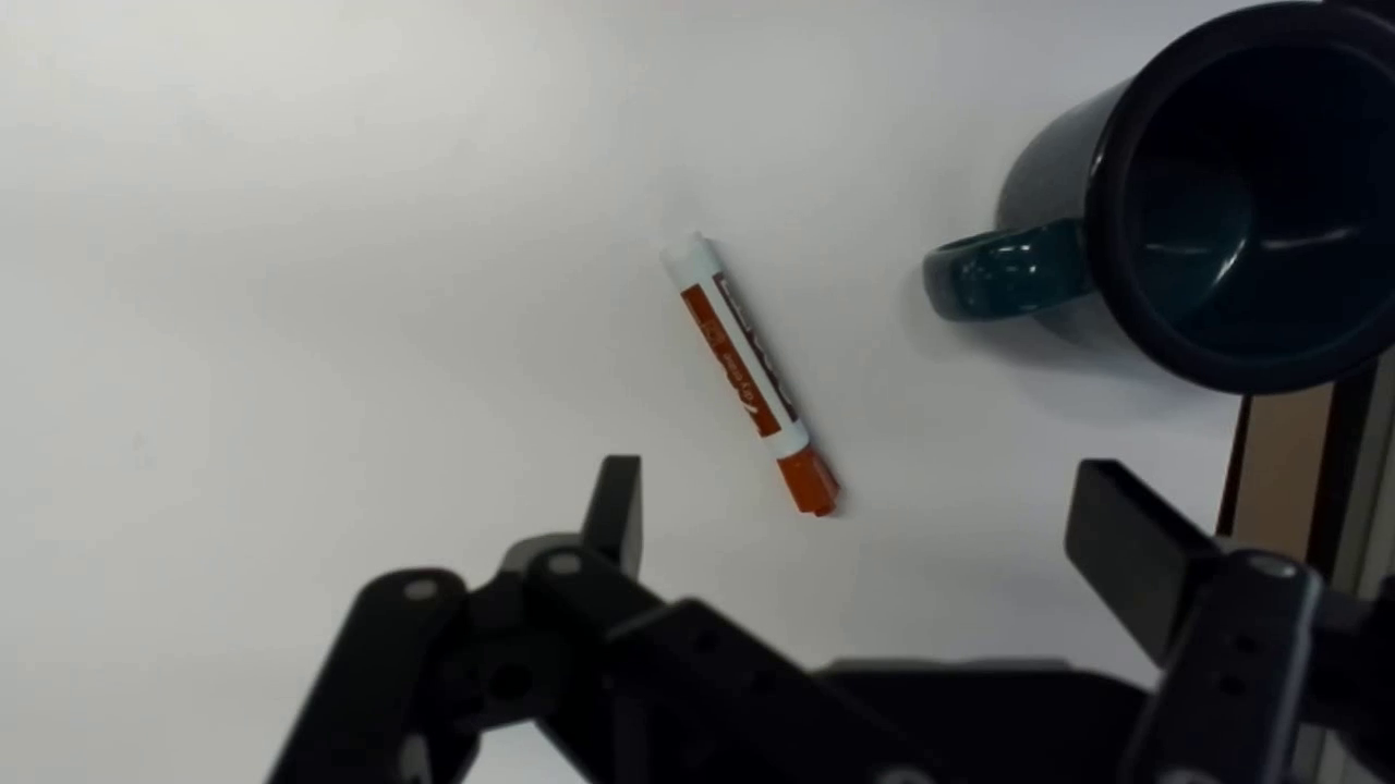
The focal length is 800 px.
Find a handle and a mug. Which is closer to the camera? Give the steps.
Handle: at (1005, 273), depth: about 23.8 cm
Mug: at (1199, 197), depth: about 28.7 cm
Comparison: 23.8 < 28.7
Closer to the camera: handle
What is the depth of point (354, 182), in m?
0.315
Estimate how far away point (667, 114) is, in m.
0.307
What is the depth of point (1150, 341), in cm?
22.9
